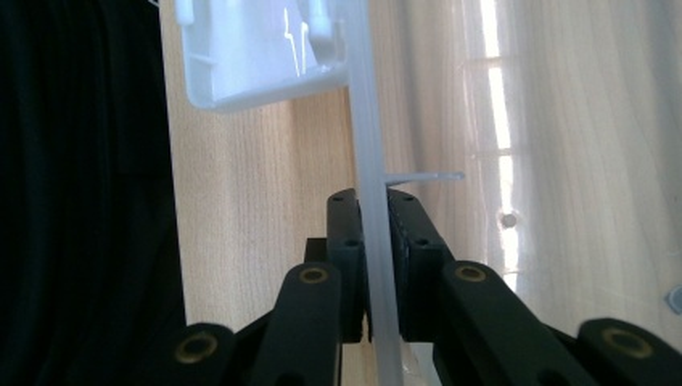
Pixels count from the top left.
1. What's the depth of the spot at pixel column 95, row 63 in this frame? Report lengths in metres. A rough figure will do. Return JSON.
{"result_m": 0.18}
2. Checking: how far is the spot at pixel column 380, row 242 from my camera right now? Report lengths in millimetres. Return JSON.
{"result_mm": 67}
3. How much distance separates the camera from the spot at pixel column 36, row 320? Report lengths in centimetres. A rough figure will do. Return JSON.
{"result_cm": 16}
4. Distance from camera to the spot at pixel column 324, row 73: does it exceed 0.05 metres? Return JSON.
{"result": true}
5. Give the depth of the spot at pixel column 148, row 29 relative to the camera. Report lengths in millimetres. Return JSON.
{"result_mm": 210}
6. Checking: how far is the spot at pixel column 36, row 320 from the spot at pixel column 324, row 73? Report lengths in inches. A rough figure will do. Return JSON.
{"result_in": 7}
